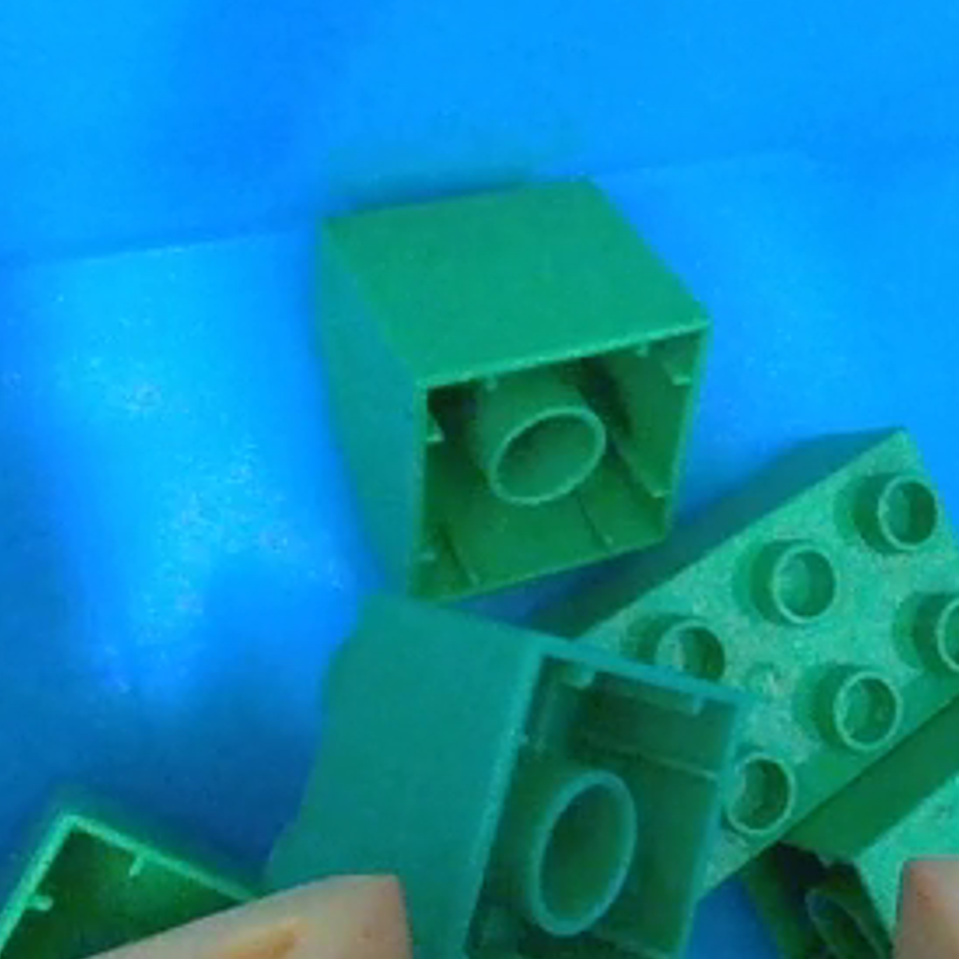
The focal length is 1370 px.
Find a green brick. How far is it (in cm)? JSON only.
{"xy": [820, 589], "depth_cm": 15.1}
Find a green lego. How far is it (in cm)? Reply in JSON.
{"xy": [509, 341], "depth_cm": 13.1}
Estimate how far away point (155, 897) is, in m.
0.118
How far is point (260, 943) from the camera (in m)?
0.080
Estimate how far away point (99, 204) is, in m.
0.120
